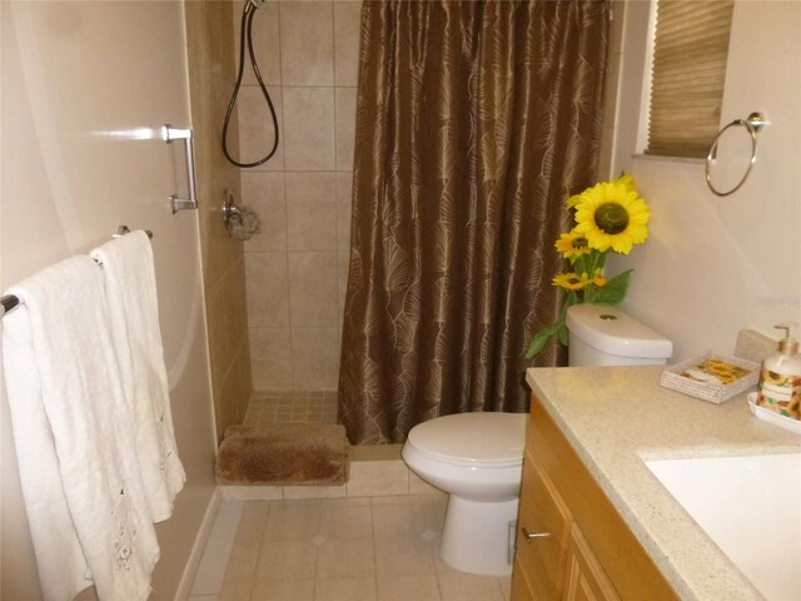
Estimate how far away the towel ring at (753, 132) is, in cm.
140.9
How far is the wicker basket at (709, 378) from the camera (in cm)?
127.7
